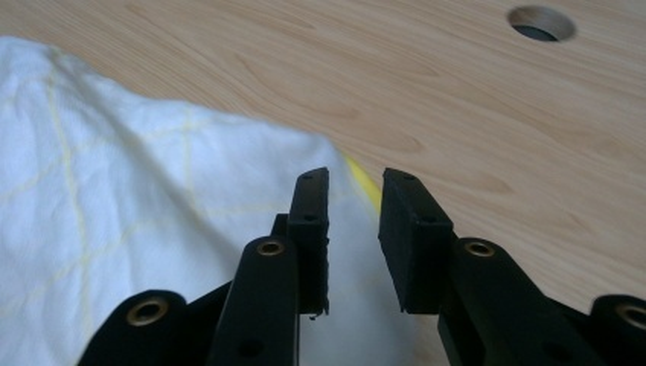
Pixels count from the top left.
(1) Along the viewing direction, how far away is the point at <512, 101>? [millimetres] Leave out the unit.
Solution: 205
(2) distance camera the point at <140, 189>
[millimetres] Leave out the unit.
Solution: 147
(3) The point at <291, 263> or the point at <626, 49>, which one's closer?
Solution: point at <291, 263>
(4) How distant is the point at <626, 49> from the point at <17, 214>? [millimetres] Leave out the unit.
Solution: 381
(5) checking depth order, the point at <442, 25> or the point at <17, 214> nearer the camera?
Solution: point at <17, 214>
